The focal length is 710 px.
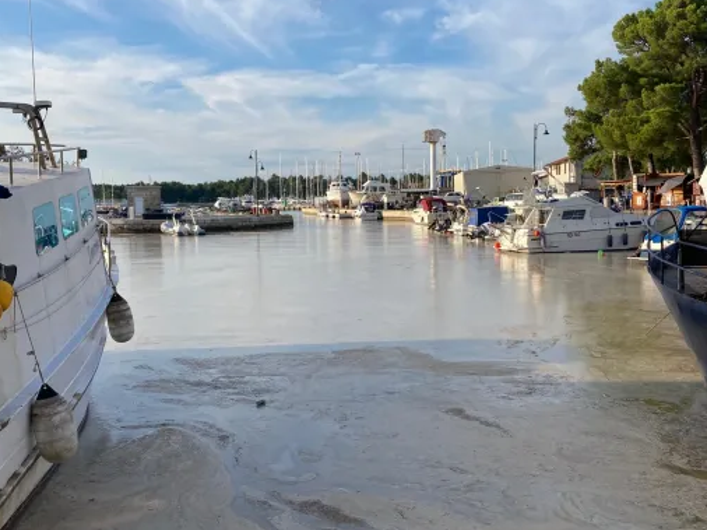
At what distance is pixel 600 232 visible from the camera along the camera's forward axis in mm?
34035

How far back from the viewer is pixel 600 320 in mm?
15664

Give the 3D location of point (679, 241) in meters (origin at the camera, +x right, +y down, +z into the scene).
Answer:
(4.95, -0.36, 10.90)

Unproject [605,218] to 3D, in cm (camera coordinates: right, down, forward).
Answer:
(1203, -221, 3422)

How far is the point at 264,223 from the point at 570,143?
31.6 m

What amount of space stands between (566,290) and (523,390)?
11.7 m

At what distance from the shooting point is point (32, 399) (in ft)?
20.2

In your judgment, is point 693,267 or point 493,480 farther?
point 693,267

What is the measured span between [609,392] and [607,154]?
144 ft

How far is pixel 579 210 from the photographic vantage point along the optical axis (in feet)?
112

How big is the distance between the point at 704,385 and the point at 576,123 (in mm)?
43685

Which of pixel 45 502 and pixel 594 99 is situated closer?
pixel 45 502

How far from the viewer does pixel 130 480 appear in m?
7.15

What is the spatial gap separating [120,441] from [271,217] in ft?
215

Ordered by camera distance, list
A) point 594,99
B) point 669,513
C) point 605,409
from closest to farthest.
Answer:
point 669,513
point 605,409
point 594,99

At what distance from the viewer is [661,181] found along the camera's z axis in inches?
1817

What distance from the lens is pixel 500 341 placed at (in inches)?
531

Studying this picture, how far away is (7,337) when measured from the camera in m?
5.70

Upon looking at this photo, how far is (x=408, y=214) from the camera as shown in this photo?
254 ft

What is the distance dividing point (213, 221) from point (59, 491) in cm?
6204

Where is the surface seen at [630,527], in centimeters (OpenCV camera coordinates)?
(230, 218, 600)

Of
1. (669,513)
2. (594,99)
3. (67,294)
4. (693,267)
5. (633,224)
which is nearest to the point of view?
(669,513)
